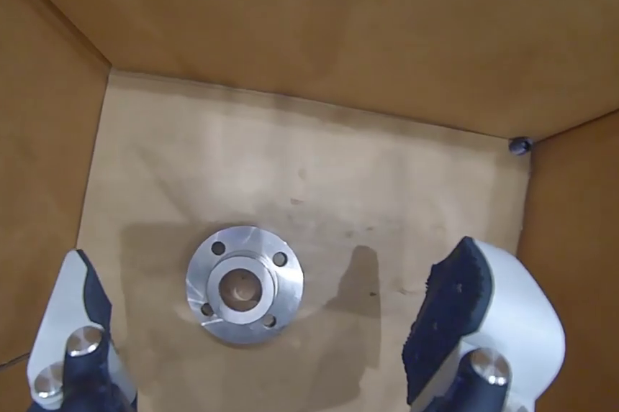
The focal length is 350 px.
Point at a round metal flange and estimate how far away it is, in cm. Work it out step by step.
Position in the image: (245, 278)
Opposite edges: (244, 226), (244, 344)
Size in pixels = 344 - 226 = 118 px
Actual size: about 5.5 cm
Depth = focal length * actual size / size in pixels = 350 * 5.5 / 118 = 16.3 cm
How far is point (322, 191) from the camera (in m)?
0.17
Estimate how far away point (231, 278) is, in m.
0.16
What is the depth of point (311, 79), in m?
0.15
